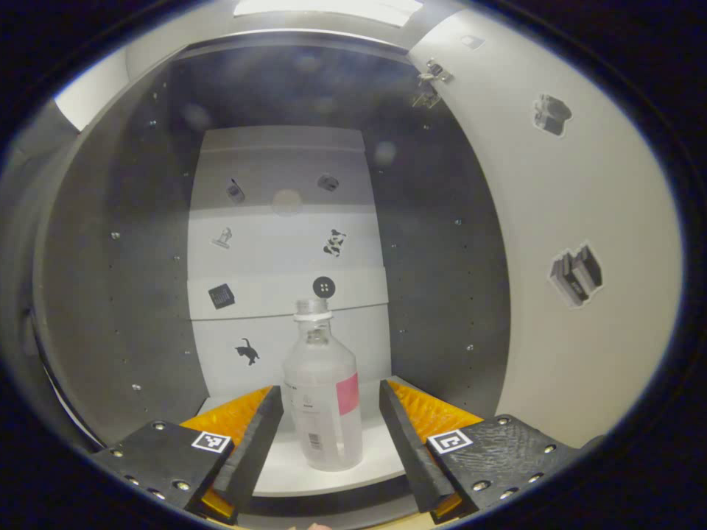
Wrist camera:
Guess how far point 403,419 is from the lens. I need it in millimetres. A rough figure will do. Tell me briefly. The camera is 98 mm from point 403,419.
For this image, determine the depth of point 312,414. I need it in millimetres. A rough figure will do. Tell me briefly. Point 312,414 sits about 150 mm away.
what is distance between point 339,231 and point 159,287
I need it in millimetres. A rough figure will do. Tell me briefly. Around 334 mm, point to point.
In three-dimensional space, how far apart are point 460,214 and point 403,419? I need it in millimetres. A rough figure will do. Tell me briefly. 246 mm
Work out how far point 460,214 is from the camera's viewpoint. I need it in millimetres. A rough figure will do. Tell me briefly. Somewhere near 255 mm.
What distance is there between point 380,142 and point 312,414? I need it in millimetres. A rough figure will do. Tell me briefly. 500 mm
